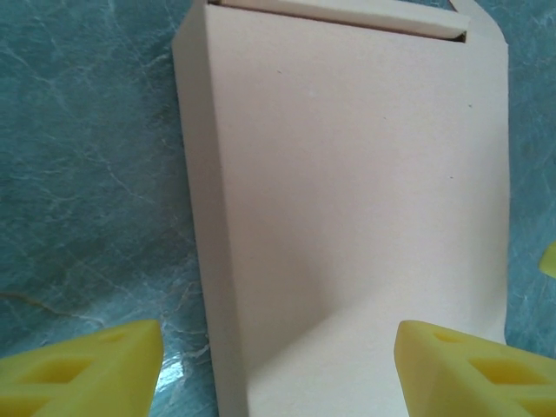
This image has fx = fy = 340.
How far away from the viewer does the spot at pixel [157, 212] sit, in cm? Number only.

11.6

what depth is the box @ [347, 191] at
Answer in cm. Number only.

10.5

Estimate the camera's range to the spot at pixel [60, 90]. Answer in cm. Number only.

9.9

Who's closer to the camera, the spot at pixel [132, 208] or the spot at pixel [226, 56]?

spot at pixel [226, 56]

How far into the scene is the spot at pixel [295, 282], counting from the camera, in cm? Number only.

9.8

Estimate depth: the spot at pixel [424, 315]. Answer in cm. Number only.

12.7

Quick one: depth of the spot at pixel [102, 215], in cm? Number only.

10.7

